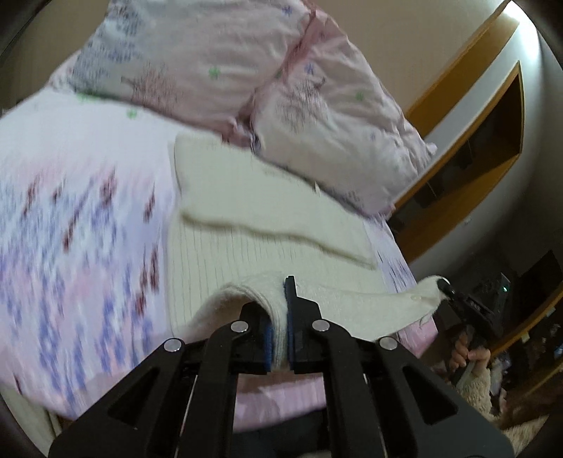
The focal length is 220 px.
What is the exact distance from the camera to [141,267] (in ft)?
0.54

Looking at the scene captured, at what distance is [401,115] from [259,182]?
0.46 meters

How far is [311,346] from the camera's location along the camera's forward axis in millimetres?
72

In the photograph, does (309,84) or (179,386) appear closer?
(179,386)

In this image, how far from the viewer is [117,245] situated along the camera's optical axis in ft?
0.52

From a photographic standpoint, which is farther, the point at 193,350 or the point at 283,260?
the point at 283,260

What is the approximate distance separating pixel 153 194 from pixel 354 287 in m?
0.34

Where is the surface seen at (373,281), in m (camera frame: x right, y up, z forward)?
(0.196, -0.110, 0.418)

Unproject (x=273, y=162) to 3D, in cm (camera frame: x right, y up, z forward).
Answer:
(-1.6, 15.2, 48.3)

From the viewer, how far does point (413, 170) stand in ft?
1.92

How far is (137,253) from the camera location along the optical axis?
170 millimetres

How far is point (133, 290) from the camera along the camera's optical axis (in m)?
0.15

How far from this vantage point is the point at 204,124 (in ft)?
1.26

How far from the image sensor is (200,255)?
210 mm

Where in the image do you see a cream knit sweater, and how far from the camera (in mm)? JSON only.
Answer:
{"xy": [246, 254], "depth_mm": 250}

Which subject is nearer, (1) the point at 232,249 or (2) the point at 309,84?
(1) the point at 232,249

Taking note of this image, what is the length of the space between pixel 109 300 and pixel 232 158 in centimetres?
31.4

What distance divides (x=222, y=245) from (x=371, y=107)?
0.46m
